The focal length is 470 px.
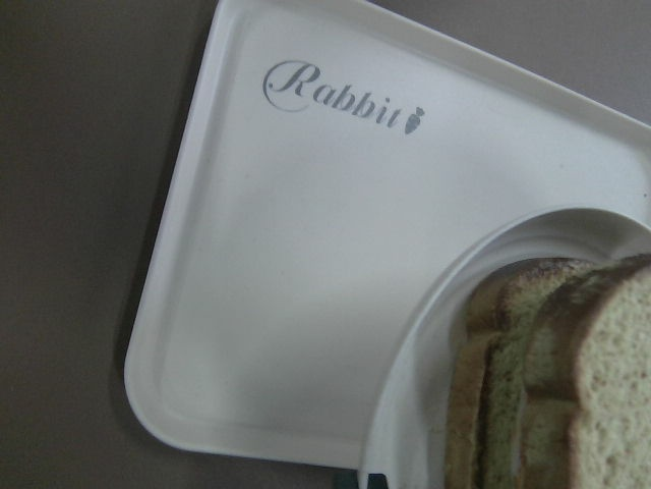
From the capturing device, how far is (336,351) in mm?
231

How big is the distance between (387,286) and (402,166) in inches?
2.47

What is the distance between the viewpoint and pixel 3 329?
0.621 ft

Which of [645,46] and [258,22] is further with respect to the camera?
[645,46]

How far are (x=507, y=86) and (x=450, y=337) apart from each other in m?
0.164

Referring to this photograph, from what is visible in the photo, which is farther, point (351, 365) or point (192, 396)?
point (351, 365)

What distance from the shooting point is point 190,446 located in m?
0.209

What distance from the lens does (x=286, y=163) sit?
8.92 inches

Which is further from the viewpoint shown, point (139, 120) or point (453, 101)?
point (453, 101)

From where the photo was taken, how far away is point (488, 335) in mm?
163

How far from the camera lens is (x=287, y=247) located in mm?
225

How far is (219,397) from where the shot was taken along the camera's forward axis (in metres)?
0.214

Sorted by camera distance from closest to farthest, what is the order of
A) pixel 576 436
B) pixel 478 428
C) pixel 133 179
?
pixel 576 436, pixel 478 428, pixel 133 179

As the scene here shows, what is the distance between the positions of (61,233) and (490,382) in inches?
6.95

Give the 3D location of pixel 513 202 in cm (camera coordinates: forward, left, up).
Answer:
(26.7, -10.6, 2.5)

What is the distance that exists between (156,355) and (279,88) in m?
0.135

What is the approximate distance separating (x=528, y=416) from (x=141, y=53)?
208 mm

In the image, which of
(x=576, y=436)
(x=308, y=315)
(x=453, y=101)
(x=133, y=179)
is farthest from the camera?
(x=453, y=101)

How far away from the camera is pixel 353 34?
24.0cm

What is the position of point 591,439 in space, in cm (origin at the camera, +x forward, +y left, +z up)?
(13.1, -7.4, -5.3)

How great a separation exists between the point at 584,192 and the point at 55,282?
0.285m

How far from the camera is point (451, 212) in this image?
0.254 m

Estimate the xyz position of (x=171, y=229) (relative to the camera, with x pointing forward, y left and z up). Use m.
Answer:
(0.208, 0.068, 0.008)
